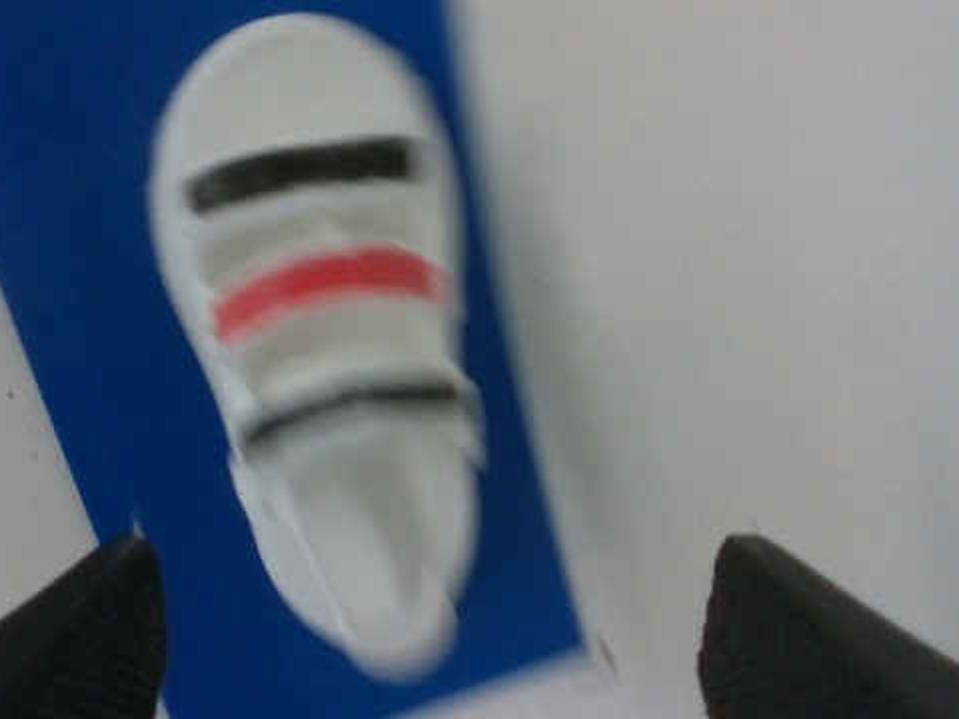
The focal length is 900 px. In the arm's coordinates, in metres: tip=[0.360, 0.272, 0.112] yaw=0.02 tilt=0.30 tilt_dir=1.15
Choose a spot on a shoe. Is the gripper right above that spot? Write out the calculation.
Shoe: at (320, 380)
Going straight down, the gripper lands at: (386, 498)
Error right in the image ≈ -0.013 m
Error up in the image ≈ 0.023 m
Image right, in the arm's axes = (cos(yaw), sin(yaw)) = (cos(0.02), sin(0.02)) = (1.000, 0.020)
Image up, in the arm's axes = (-sin(yaw), cos(yaw)) = (-0.020, 1.000)
Move = error right × image right + error up × image up = -0.013 × (1.000, 0.020) + 0.023 × (-0.020, 1.000) = (-0.013, 0.023) m
New position = tip + move = (0.360, 0.272) + (-0.013, 0.023) = (0.347, 0.295) m
Distance to move = √((-0.013)² + 0.023²) = 0.026 m
Lined up (within 0.02 m)? 0.026 ≥ 0.02, so no
